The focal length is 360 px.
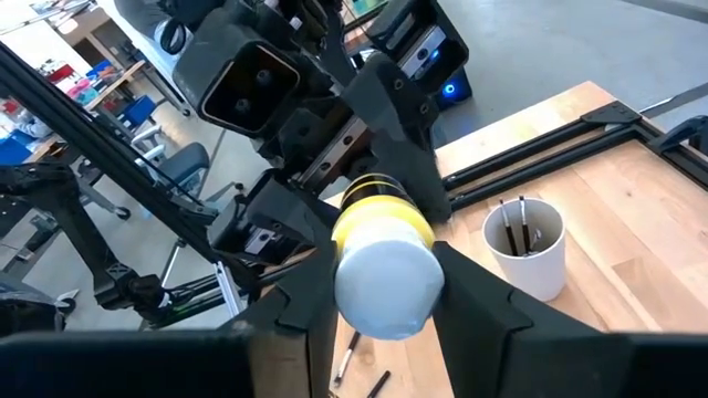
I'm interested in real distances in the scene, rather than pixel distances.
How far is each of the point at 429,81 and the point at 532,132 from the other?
1.787ft

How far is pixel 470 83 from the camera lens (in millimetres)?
2502

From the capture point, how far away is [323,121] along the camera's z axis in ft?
0.66

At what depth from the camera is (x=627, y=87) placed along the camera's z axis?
178.7 centimetres

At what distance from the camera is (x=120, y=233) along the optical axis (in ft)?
11.89

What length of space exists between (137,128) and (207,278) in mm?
4828

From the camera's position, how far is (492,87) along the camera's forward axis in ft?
7.68

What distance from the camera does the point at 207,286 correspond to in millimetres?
802

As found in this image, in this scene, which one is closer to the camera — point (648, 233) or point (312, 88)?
point (312, 88)

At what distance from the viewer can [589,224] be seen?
19.48 inches

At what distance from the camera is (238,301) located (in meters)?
0.67

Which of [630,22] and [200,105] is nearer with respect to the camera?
[200,105]

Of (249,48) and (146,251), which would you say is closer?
(249,48)

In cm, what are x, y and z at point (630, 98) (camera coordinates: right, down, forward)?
(134.7, -47.2, 172.8)

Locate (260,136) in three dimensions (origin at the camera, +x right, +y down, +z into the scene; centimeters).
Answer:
(-5.0, -3.3, 19.7)

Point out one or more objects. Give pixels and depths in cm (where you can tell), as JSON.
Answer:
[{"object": "white cap", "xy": [386, 280], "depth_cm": 8.4}, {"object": "white cup", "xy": [523, 249]}]

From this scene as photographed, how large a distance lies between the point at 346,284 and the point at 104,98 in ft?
18.08

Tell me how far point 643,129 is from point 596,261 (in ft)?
0.78
